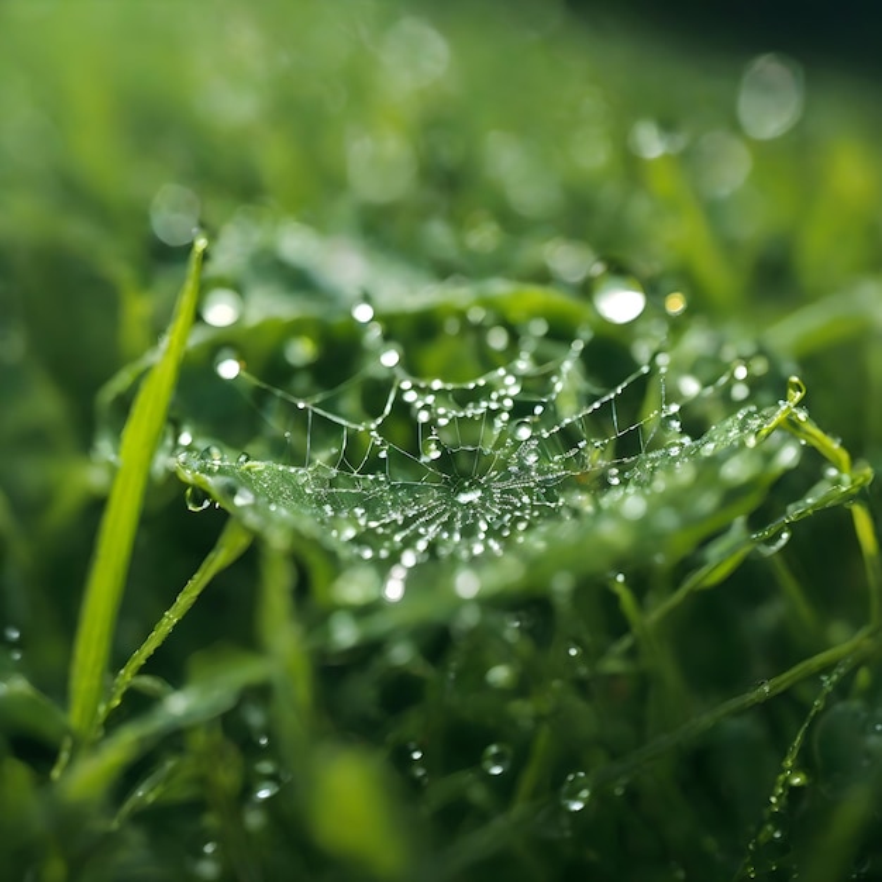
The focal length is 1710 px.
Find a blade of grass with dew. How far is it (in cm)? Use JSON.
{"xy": [124, 514], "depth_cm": 14.9}
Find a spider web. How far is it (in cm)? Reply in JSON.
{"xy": [445, 440], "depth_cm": 16.4}
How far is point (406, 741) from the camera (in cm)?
14.9
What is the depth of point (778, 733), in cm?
15.1
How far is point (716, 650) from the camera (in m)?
0.159
